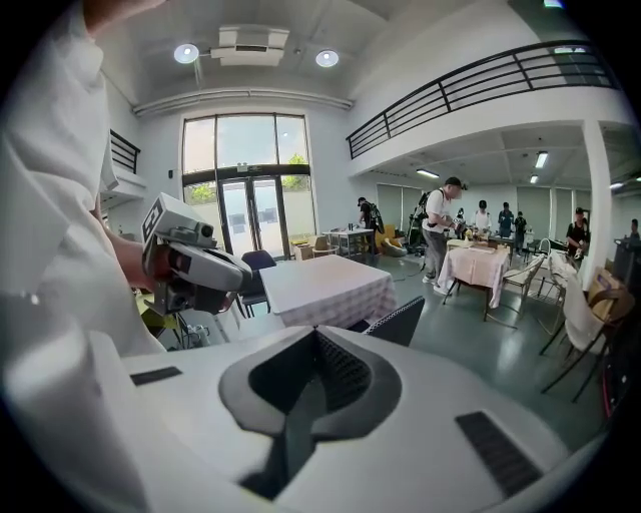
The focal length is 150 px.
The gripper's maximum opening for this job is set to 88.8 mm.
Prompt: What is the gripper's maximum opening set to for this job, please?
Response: The gripper's maximum opening is set to 88.8 mm.

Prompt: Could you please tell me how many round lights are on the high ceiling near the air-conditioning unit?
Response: Two

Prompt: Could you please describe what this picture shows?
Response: A fisheye view of a bright, high-ceilinged room with cloth-covered tables, chairs and several people, with someone in white holding a grey device close to the camera on the left.

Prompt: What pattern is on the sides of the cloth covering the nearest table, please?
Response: A checked pattern

Prompt: Tell me the distance from the viewpoint to the table seen at <326, 286>.
Response: That's 2.5 ft.

